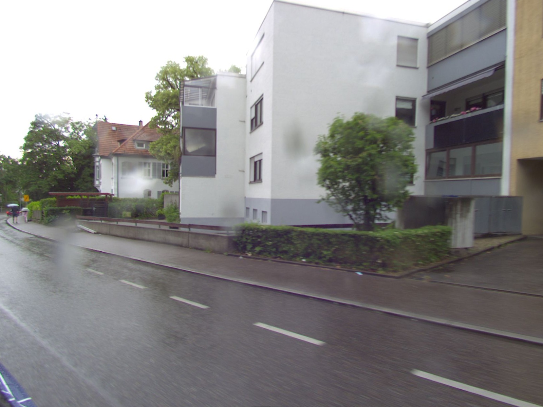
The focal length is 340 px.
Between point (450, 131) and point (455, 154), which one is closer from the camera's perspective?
point (450, 131)

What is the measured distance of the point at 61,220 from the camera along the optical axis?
86.6 ft

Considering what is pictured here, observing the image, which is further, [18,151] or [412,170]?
[18,151]

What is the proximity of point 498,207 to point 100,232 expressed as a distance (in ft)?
55.9

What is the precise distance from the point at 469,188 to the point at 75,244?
54.6 ft

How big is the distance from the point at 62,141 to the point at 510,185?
56.9m

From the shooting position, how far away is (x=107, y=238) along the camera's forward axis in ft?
49.3

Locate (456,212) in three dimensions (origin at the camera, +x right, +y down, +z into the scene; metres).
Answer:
(4.54, 0.21, 8.40)

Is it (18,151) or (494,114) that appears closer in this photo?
(494,114)

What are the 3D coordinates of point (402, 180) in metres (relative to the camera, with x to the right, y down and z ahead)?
(3.00, -0.50, 7.85)

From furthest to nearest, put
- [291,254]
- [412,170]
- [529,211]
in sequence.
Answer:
[529,211]
[291,254]
[412,170]

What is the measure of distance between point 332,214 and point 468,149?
7.44m

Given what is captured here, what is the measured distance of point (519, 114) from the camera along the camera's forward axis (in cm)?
1224

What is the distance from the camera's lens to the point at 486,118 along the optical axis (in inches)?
525

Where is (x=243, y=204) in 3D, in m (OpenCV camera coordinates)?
(-1.67, 0.07, 20.23)

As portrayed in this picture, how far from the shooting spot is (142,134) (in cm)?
4405

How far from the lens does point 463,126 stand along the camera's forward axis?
14443 millimetres

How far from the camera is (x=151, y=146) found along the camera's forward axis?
35.5m

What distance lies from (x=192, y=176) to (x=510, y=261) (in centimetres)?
1549

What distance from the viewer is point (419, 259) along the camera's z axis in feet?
24.4

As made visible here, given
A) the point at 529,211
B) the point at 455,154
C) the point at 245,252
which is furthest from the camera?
the point at 455,154

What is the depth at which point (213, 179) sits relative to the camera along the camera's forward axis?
64.8 ft

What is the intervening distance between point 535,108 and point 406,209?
20.8 feet
